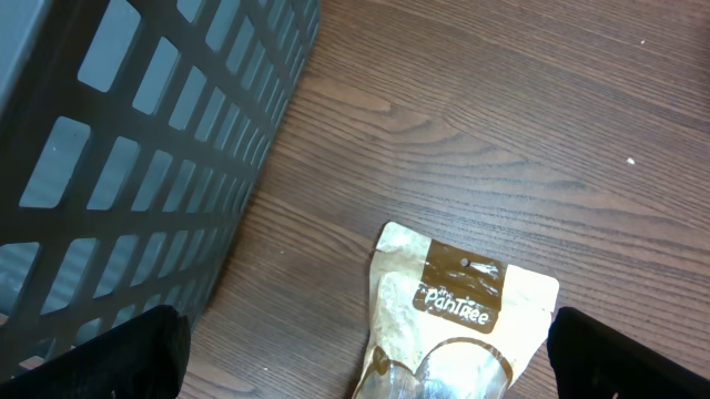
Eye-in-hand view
Input: I need the approach-axis distance from the fingertips to the snack pouch. Give it in centimetres. No need to be exact.
Output: Roughly 16 cm
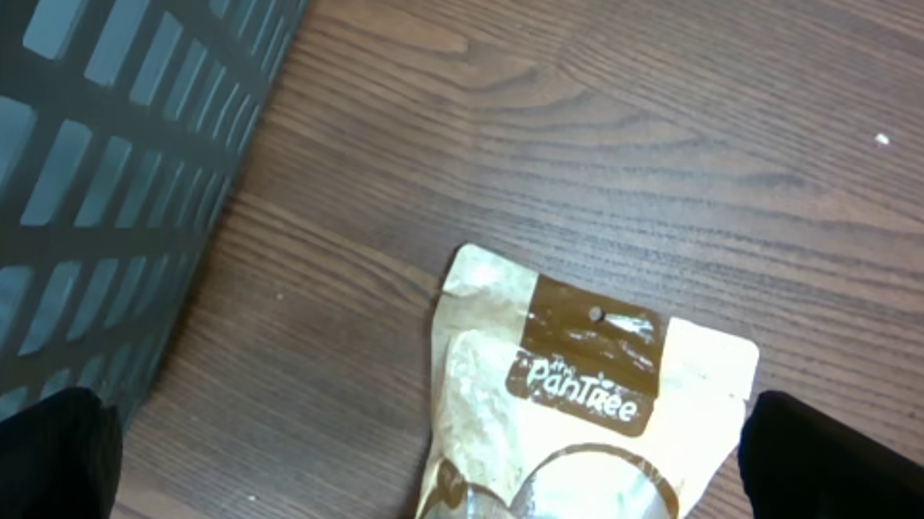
Input: I need the approach-axis distance from the fingertips to the snack pouch. Give it in centimetres. No need to be exact.
Output: Roughly 16 cm
